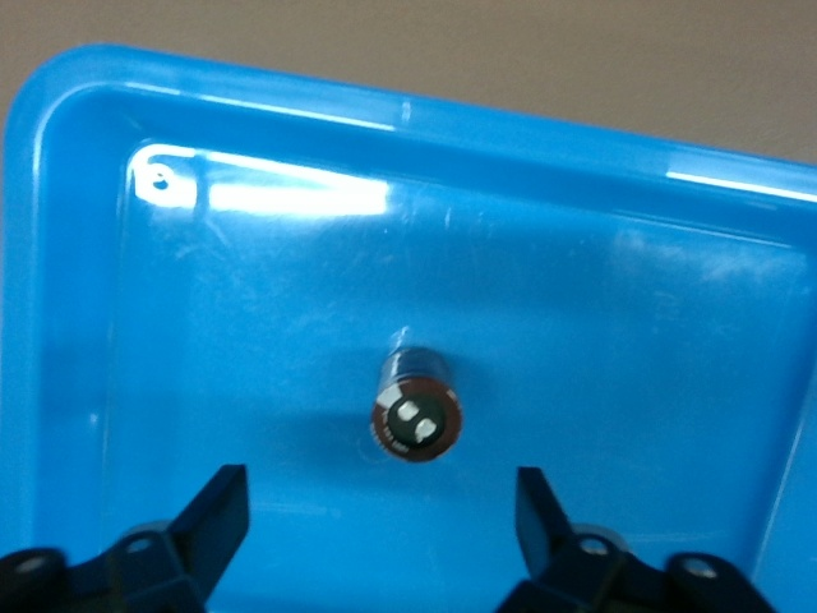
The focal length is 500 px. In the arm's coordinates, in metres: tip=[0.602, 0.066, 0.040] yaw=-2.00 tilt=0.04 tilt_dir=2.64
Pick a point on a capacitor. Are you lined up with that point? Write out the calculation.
Capacitor: pixel (416, 416)
Spot straight below the gripper: (388, 446)
Offset right in the image ≈ 0.013 m
Offset up in the image ≈ 0.028 m
Image right, in the arm's axes = (cos(yaw), sin(yaw)) = (cos(-2.00), sin(-2.00)) = (-0.416, -0.909)
Image up, in the arm's axes = (-sin(yaw), cos(yaw)) = (0.909, -0.416)
Move = offset right × image right + offset up × image up = 0.013 × (-0.416, -0.909) + 0.028 × (0.909, -0.416) = (0.020, -0.023) m
New position = tip + move = (0.602, 0.066) + (0.020, -0.023) = (0.622, 0.043) m
Distance to move = √(0.020² + (-0.023)²) = 0.030 m
Lined up (within 0.02 m)? 0.030 ≥ 0.02, so no
